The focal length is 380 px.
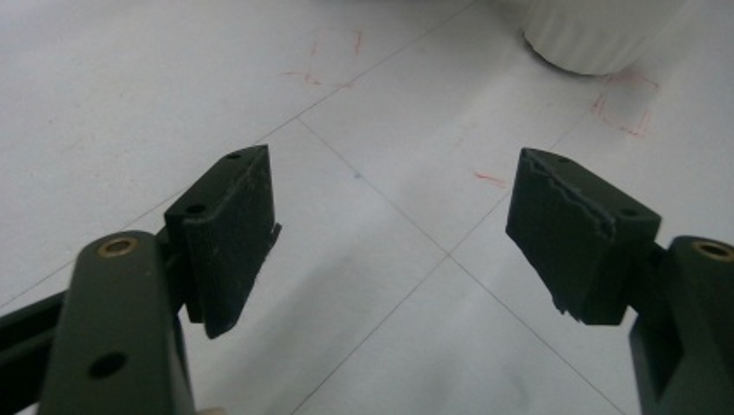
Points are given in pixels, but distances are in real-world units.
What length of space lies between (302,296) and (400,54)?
0.447ft

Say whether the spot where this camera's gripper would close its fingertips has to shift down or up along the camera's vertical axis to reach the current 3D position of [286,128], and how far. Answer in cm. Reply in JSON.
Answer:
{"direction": "up", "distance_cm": 3.1}

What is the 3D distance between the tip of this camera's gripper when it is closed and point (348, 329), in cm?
5.3

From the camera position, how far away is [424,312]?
135mm

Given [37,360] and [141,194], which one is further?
[141,194]

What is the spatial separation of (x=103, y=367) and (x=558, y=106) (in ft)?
0.670

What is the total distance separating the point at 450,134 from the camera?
17.6 cm

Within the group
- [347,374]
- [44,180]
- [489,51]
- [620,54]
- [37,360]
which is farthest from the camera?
[489,51]

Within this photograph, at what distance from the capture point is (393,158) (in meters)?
0.167

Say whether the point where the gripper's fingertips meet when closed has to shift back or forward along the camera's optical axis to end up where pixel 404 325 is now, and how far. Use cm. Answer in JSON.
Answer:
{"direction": "forward", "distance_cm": 2.5}

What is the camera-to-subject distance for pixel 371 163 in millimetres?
165

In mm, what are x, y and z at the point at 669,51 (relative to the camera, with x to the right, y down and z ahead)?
(173, -90, 213)

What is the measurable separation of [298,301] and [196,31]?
157 millimetres

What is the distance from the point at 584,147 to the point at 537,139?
0.072ft

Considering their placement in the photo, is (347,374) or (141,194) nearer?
(347,374)

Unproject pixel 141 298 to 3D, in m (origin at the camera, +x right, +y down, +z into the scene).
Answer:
(-0.037, 0.015, 0.062)

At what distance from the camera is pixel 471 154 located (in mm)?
171

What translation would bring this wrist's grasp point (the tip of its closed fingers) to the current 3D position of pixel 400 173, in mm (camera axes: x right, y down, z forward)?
(10, -10, 55)

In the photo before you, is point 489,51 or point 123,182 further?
point 489,51

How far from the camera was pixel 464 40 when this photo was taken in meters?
0.207

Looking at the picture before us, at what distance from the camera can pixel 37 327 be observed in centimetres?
6.4

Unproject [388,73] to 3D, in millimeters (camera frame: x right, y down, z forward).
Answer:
(11, -69, 192)

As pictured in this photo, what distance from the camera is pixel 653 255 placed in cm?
7.2

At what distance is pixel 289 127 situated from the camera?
171 mm

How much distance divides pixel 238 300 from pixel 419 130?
0.119 m

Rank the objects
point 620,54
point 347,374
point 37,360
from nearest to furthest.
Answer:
point 37,360 → point 347,374 → point 620,54
